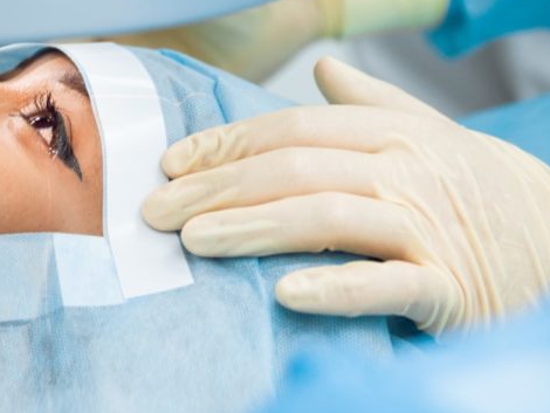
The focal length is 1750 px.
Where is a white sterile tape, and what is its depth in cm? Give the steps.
Pixel: (130, 167)
Opposite edges: (108, 43), (151, 293)
Size in the image = sqrt((151 - 108)^2 + (293 - 43)^2) = 254 px
Real size ≈ 7.8 cm
Distance = focal length * real size / size in the image = 1750 * 7.8 / 254 = 53.7 cm
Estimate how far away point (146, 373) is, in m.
0.503
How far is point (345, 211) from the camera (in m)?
0.525
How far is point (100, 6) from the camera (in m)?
0.409
